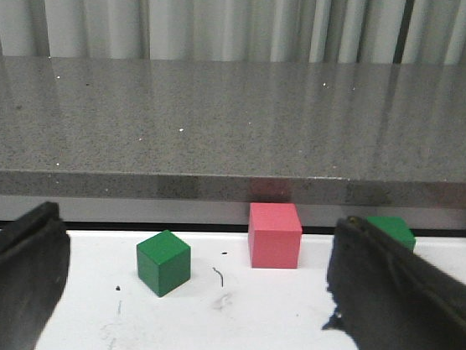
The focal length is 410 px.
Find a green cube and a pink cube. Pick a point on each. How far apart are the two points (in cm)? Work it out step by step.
Green cube: pixel (163, 255), depth ~ 47.7 cm
Pink cube: pixel (275, 227), depth ~ 51.1 cm
Offset in the image plane ~ 13.8 cm
Depth offset = 51.1 - 47.7 = 3.4 cm
Total distance = sqrt(offset in the image plane**2 + depth offset**2) = sqrt(13.8**2 + 3.4**2) = 14.2 cm
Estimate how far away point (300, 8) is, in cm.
111.5
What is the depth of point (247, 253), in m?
0.558
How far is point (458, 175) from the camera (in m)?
0.568
